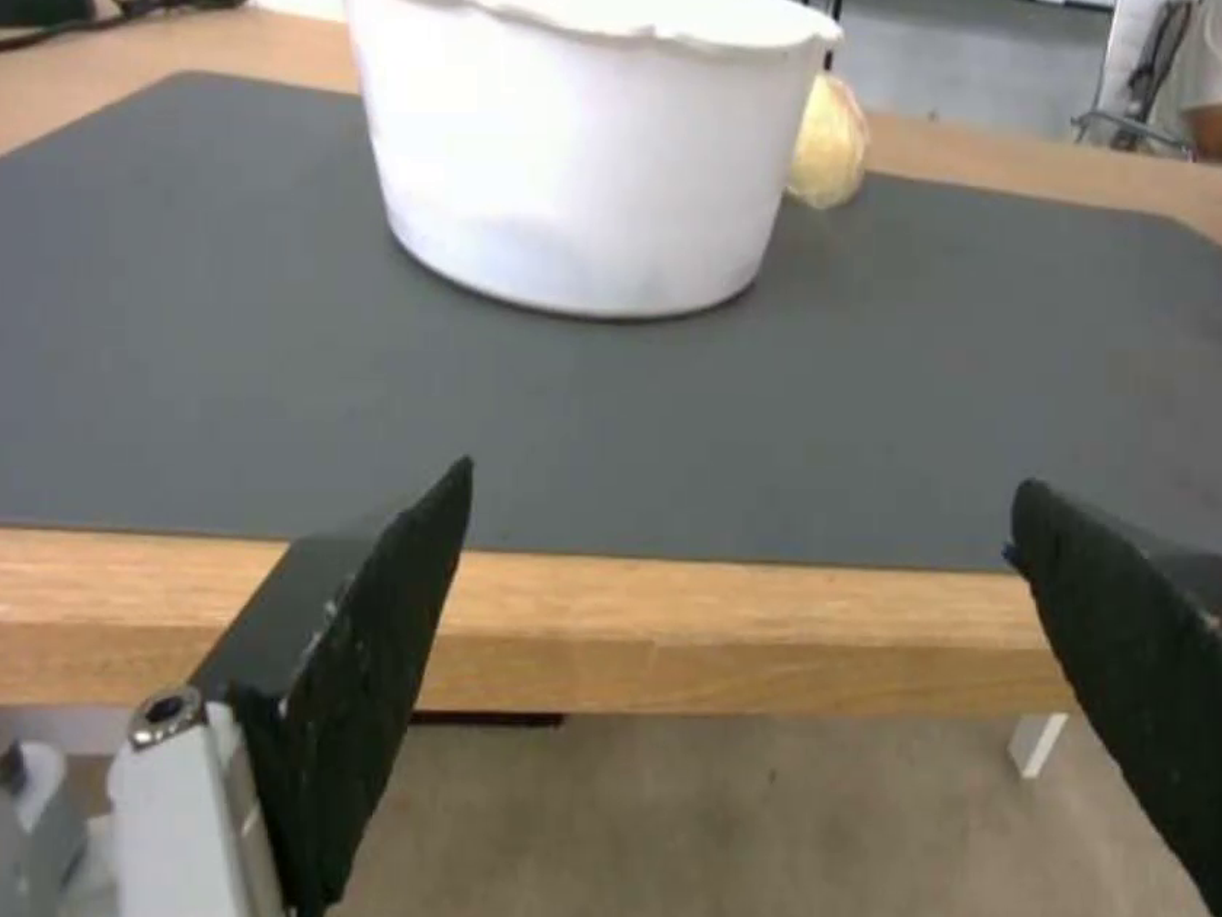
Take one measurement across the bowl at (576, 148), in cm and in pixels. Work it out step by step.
True size ≈ 18.3 cm
Edge pixels: (373, 148), (796, 148)
Size in the image = 796 − 373 = 423 px
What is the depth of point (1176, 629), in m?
0.09
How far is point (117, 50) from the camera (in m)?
0.50
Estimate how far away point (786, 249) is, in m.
0.41
